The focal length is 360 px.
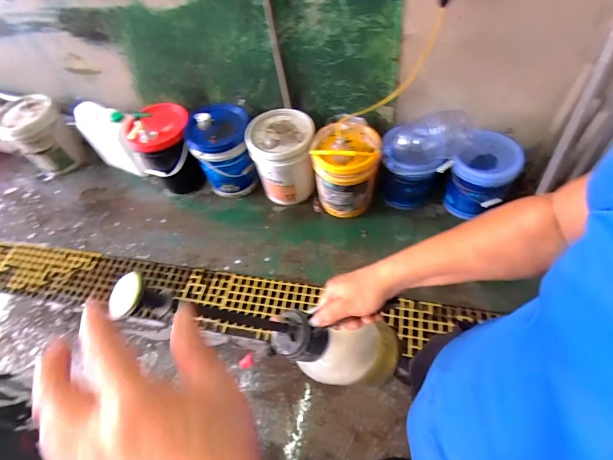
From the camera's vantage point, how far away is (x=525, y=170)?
6.019 feet

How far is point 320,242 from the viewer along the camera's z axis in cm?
181.2

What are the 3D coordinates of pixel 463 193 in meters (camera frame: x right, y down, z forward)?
(0.737, -0.172, 1.707)

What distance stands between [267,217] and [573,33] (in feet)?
4.899

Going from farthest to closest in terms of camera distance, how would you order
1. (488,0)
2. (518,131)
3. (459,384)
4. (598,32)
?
1. (518,131)
2. (598,32)
3. (488,0)
4. (459,384)

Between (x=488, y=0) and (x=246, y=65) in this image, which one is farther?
(x=246, y=65)

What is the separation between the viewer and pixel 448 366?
1.375 ft

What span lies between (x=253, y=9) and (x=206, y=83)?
474 millimetres

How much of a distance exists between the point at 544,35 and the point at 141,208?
1.991 metres

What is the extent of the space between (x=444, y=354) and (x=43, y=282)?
6.455 feet

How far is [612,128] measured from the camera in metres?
1.388

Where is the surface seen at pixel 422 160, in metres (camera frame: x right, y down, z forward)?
(0.503, -0.301, 1.582)

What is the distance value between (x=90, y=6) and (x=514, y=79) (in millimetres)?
1745

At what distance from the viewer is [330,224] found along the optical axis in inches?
73.55

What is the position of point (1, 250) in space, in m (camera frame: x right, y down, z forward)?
(-1.609, 0.110, 1.904)

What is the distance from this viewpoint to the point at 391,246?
1800mm

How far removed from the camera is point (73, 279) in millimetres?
1765

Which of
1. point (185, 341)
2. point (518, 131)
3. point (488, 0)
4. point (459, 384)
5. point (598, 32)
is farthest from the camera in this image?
point (518, 131)

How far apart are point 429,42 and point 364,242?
2.996 feet

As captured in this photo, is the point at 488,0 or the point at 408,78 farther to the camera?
the point at 408,78

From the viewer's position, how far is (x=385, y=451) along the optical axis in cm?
125.6

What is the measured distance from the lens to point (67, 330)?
1.600 metres

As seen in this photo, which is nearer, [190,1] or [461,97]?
[190,1]
